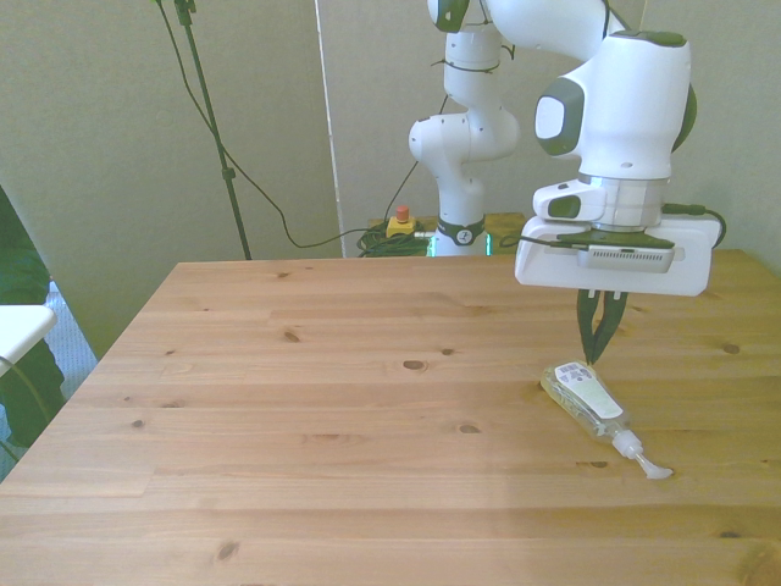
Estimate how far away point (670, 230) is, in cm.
49.5
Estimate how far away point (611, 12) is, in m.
0.622
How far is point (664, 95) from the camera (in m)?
0.434
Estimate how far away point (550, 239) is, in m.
0.526
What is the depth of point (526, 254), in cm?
53.1
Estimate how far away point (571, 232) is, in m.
0.511
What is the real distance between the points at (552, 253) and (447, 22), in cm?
49.1
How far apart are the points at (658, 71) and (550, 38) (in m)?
0.266
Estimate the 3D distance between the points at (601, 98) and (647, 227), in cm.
14.0
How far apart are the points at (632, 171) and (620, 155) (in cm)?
1.9
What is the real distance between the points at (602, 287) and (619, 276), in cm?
2.3
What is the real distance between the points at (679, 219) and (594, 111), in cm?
14.5
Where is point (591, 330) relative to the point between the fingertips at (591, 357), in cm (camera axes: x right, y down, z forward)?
-1.0, -3.4, -2.3
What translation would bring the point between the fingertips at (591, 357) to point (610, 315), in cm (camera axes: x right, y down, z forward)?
0.8, -5.1, -3.4
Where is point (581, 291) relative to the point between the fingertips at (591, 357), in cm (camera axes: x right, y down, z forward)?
-2.6, -7.9, -3.7
